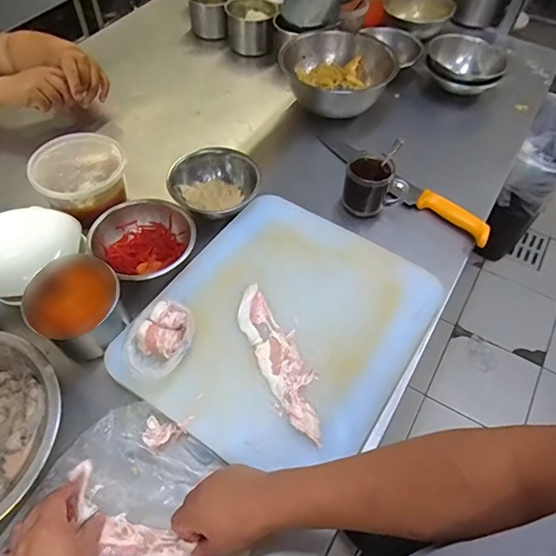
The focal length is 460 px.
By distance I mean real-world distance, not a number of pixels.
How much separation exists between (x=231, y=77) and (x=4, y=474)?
3.000 ft

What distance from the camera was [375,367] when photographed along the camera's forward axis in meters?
0.61

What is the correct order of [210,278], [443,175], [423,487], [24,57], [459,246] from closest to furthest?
[423,487] < [210,278] < [459,246] < [24,57] < [443,175]

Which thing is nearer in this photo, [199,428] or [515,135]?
[199,428]

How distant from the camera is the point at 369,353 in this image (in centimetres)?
62.4

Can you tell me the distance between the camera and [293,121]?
3.164ft

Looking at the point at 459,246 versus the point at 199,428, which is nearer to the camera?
the point at 199,428

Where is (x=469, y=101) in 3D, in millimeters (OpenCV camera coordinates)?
(432, -398, 1045)

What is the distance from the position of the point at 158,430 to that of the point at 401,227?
20.45 inches

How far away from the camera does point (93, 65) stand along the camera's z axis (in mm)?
907

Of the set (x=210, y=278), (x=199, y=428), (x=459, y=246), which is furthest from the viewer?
(x=459, y=246)

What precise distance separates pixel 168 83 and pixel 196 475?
850 millimetres

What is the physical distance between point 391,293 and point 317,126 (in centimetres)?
43.7

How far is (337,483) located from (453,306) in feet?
4.88

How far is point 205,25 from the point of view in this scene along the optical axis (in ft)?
3.82

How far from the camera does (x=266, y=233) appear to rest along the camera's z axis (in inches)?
28.93

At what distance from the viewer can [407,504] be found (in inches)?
15.15

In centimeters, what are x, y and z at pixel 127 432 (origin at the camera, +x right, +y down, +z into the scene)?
(-18.5, 18.9, 56.9)

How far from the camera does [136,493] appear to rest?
54.6cm

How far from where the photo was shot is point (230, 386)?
59.4 centimetres

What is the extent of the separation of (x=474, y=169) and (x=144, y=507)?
3.495ft

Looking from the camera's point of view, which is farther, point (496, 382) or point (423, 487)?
point (496, 382)

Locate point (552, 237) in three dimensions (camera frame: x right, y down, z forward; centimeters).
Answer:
(115.8, -17.0, 195.3)
